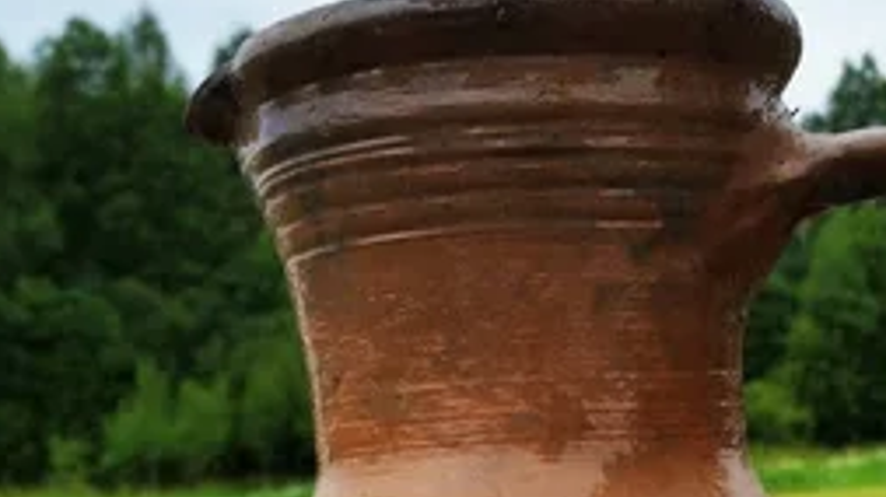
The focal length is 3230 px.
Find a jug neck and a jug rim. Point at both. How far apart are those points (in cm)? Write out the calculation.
Jug neck: pixel (516, 348), depth ≈ 60.9 cm
Jug rim: pixel (502, 29), depth ≈ 59.3 cm
Offset across the image ≈ 5.8 cm
Depth offset = 60.9 - 59.3 = 1.6 cm
Straight-line distance = √(offset across the image² + depth offset²) = √(5.8² + 1.6²) = 6.0 cm
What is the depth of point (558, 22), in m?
0.59
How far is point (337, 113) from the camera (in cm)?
60.6
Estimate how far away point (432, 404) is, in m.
0.61
